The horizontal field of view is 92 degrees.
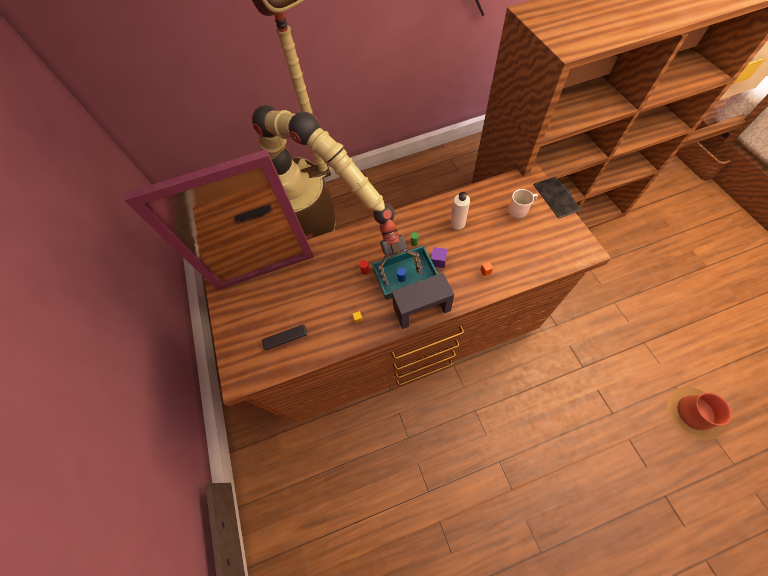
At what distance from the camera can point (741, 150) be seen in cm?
249.0

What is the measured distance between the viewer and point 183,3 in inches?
70.12

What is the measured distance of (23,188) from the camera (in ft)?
4.510

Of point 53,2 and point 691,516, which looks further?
point 691,516

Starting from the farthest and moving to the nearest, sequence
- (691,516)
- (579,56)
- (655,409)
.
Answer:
1. (655,409)
2. (691,516)
3. (579,56)

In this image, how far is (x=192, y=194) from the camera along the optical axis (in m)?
1.168

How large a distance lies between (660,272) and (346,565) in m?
2.532

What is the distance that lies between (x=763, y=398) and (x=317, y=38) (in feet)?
10.462

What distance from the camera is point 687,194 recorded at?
8.765 feet

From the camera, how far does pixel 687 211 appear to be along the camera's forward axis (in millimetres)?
2606

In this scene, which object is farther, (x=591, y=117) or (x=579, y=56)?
(x=591, y=117)

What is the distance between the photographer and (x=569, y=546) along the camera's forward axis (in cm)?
178.9

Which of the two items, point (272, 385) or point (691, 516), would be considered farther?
point (691, 516)

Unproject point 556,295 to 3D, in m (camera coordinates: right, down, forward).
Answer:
(0.815, 0.035, 1.751)

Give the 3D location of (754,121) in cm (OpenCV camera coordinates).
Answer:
(236.6, -106.3, 236.6)

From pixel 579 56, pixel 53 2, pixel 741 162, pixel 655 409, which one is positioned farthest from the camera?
pixel 741 162

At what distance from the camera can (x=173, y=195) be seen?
45.13 inches

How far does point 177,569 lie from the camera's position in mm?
1460

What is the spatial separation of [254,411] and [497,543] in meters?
1.466

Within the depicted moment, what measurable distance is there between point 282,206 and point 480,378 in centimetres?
150.7

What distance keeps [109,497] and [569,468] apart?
6.677 feet

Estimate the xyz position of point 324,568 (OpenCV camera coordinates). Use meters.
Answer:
(-0.292, 1.375, 1.816)

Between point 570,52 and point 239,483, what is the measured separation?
2.490 metres
